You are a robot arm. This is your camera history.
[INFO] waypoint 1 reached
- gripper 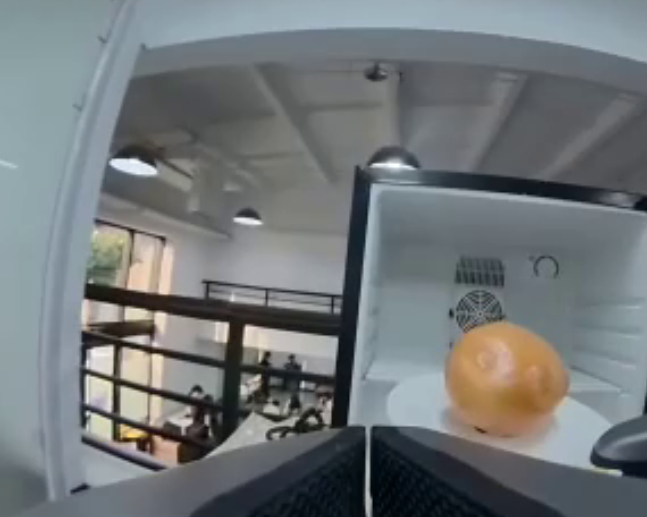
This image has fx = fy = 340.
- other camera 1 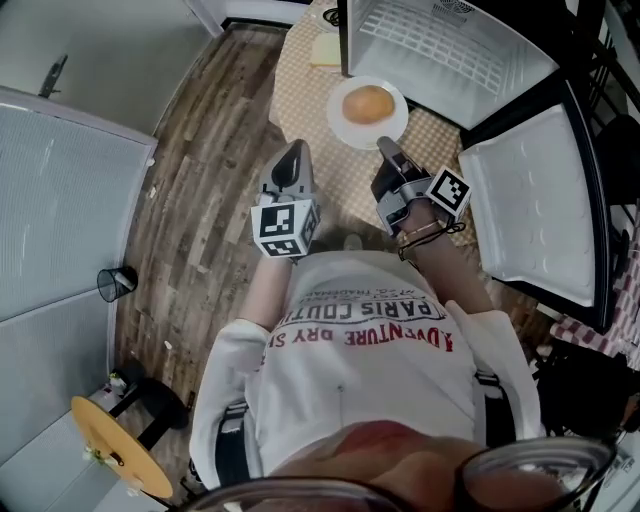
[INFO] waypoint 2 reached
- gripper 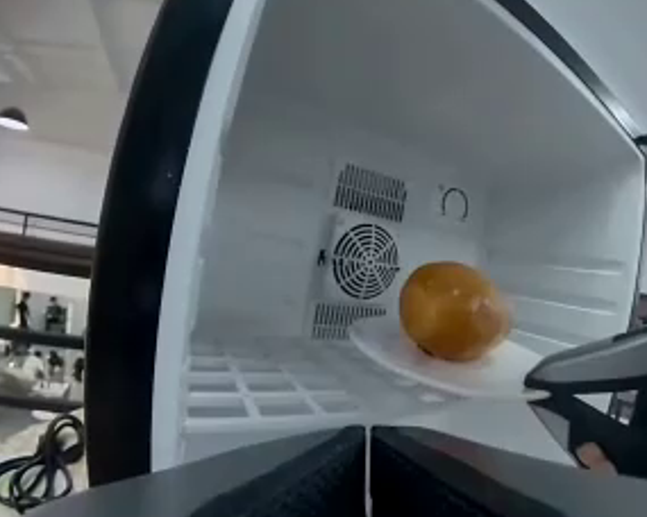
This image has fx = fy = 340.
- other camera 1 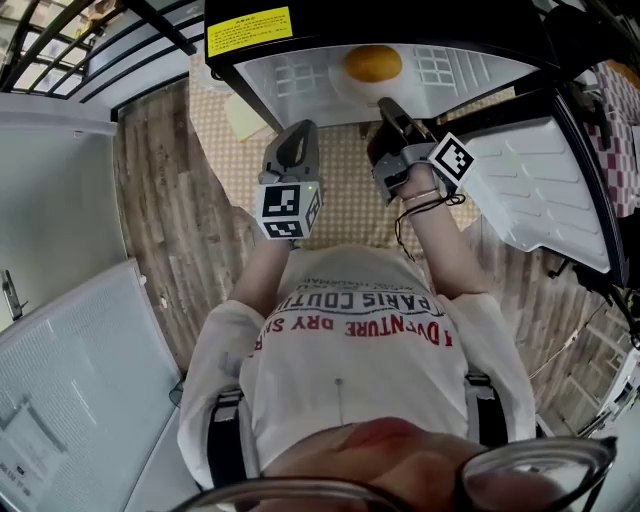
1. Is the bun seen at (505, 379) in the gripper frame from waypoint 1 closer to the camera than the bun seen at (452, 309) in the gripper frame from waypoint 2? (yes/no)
Yes
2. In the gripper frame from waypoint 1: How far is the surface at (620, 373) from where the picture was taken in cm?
About 34.8 centimetres
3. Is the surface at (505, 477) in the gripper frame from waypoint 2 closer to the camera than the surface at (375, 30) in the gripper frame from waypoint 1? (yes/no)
Yes
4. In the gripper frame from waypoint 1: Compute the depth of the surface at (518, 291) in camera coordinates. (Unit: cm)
About 53.7 centimetres
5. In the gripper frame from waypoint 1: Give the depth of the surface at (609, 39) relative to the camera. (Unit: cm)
About 96.3 centimetres
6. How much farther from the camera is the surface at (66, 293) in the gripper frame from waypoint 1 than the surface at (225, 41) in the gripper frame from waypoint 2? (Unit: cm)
114.2 centimetres
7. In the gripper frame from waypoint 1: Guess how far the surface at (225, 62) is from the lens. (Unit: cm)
About 153.2 centimetres
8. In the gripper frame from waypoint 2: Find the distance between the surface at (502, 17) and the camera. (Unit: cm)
About 15.0 centimetres
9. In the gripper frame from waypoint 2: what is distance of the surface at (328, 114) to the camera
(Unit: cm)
About 31.0 centimetres
